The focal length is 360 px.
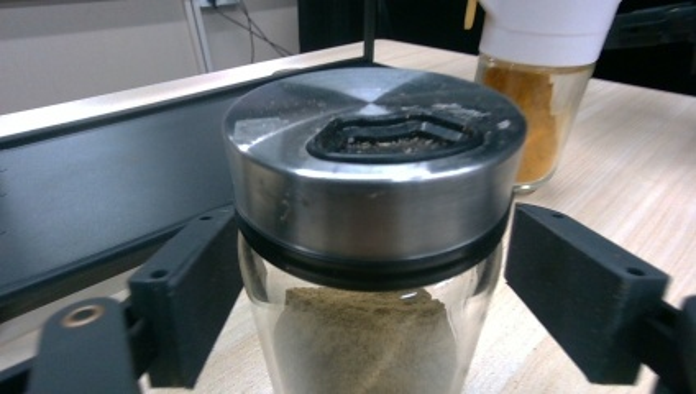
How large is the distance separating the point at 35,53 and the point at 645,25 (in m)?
1.469

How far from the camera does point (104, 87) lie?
122.8cm

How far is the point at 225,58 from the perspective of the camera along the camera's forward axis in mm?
1433

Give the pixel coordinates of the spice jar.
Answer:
[370,247]

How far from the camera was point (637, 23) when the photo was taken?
316 millimetres

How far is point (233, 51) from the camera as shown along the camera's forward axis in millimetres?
1440

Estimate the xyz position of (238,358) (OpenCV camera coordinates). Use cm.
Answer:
(-5.0, 7.4, 16.2)

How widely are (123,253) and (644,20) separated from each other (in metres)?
0.451

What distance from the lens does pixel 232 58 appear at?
1.448 m

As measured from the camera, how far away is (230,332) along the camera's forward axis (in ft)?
0.567

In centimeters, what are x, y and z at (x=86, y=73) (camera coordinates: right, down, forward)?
(-87.0, -41.4, 117.7)

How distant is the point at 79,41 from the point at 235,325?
1363mm

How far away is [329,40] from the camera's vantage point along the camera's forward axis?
51.82 inches

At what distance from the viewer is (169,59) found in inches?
51.85
